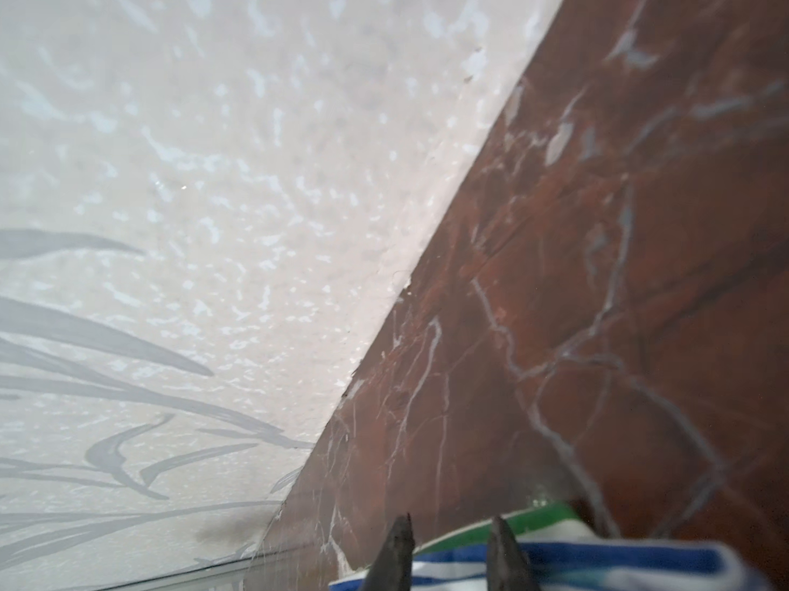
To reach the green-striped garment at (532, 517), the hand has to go right.
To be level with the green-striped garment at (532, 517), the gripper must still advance 0.6 cm.
